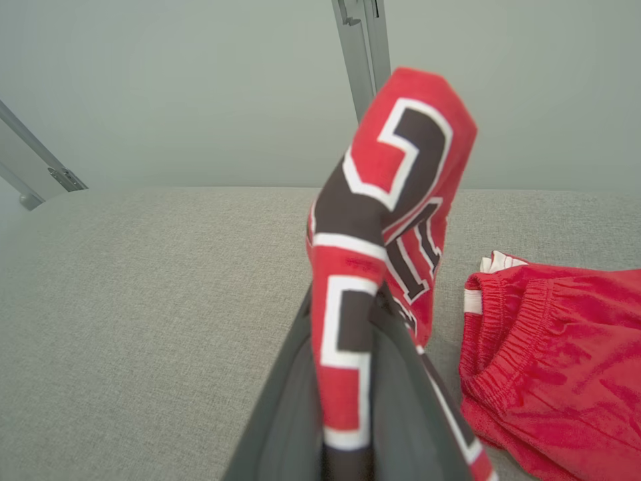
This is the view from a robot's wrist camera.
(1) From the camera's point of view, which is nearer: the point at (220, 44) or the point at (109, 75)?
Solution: the point at (220, 44)
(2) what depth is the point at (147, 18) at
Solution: about 0.47 m
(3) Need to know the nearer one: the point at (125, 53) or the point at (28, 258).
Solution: the point at (28, 258)
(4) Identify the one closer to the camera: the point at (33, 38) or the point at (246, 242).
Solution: the point at (246, 242)
